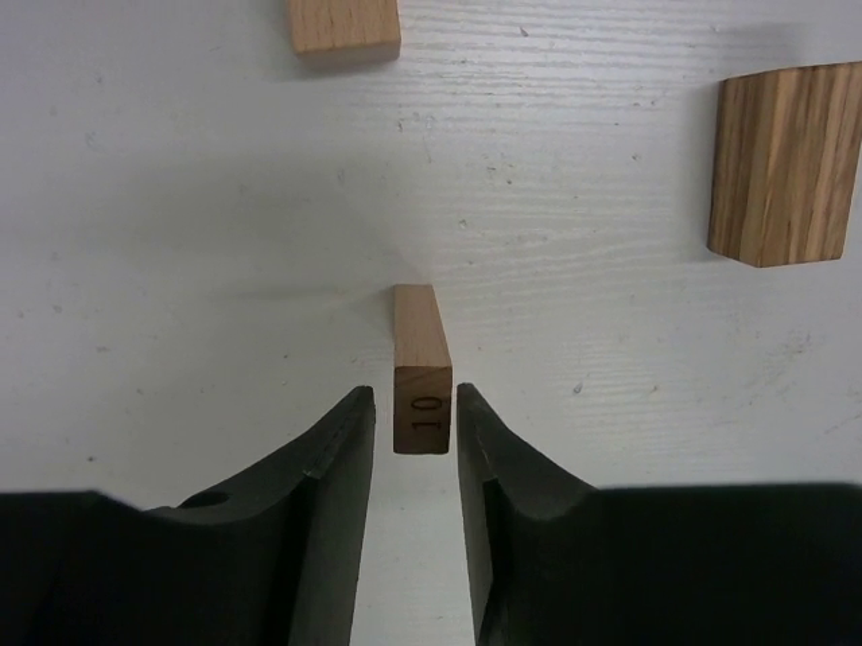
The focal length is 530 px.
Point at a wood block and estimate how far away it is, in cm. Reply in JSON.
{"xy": [788, 135], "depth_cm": 15.8}
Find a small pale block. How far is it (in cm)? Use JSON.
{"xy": [360, 30], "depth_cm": 14.1}
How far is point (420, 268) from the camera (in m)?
0.194
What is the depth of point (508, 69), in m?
0.174
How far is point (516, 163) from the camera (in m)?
0.184
